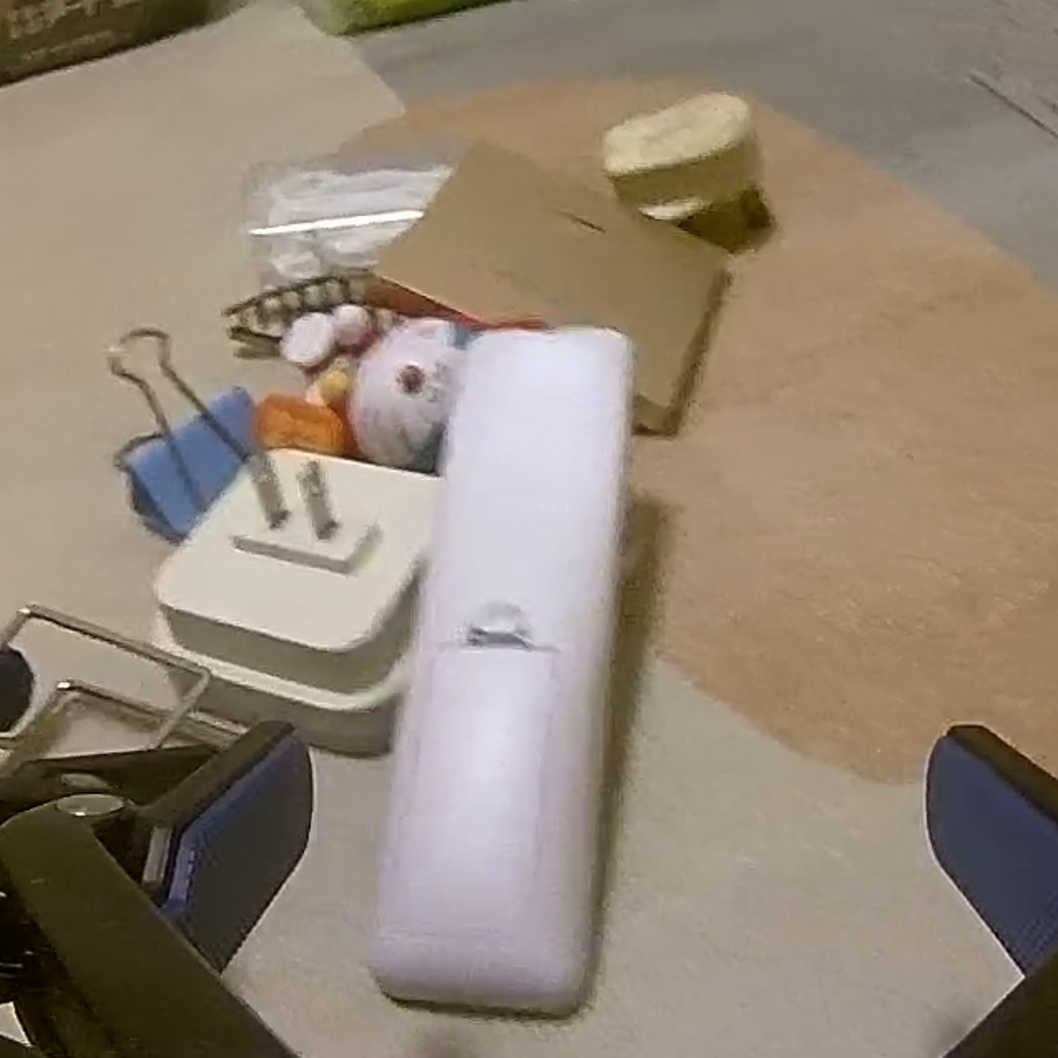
- the white remote width across (mm): 37
- closest between the white remote and the brown card box: white remote
- d(the brown card box at (515, 238), the white remote at (497, 778)) (mm): 181
